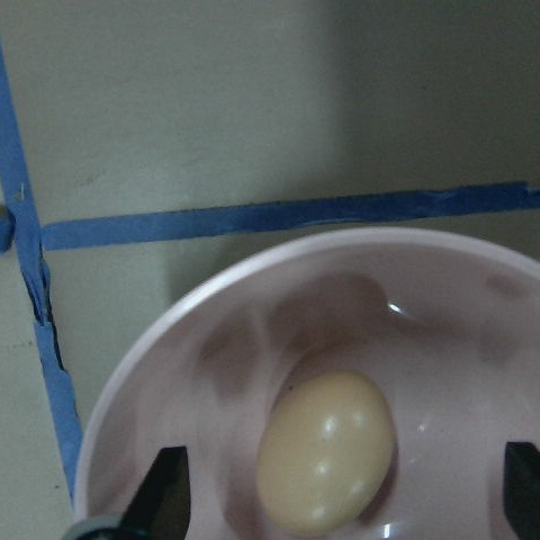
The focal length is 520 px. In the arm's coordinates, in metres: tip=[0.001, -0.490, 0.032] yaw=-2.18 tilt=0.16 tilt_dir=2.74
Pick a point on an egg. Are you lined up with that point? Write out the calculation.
Egg: at (327, 439)
Where the gripper would land: (342, 458)
Error right in the picture ≈ -0.005 m
Error up in the picture ≈ 0.007 m
Picture right, in the arm's axes = (cos(yaw), sin(yaw)) = (cos(-2.18), sin(-2.18)) = (-0.572, -0.820)
Picture up, in the arm's axes = (-sin(yaw), cos(yaw)) = (0.820, -0.572)
Move = error right × picture right + error up × picture up = -0.005 × (-0.572, -0.820) + 0.007 × (0.820, -0.572) = (0.009, 0.000) m
New position = tip + move = (0.001, -0.490) + (0.009, 0.000) = (0.010, -0.490) m
Distance to move = √(0.009² + 0.000²) = 0.009 m
Lined up (within 0.02 m)? 0.009 < 0.02, so yes
